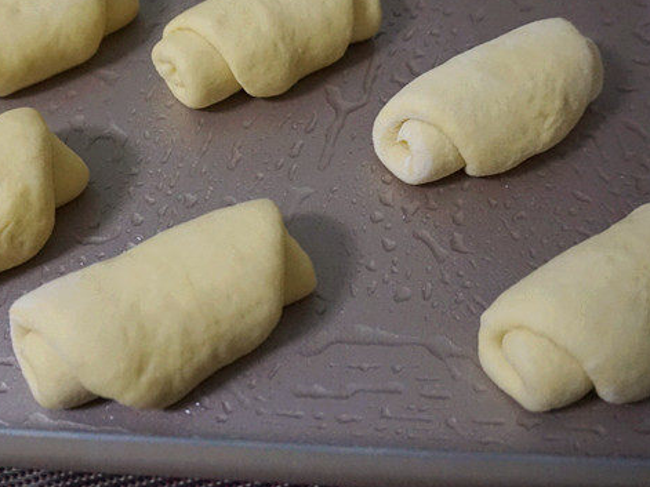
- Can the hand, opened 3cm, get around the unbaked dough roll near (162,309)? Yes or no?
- No.
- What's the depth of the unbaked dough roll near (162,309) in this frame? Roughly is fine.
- 41cm.
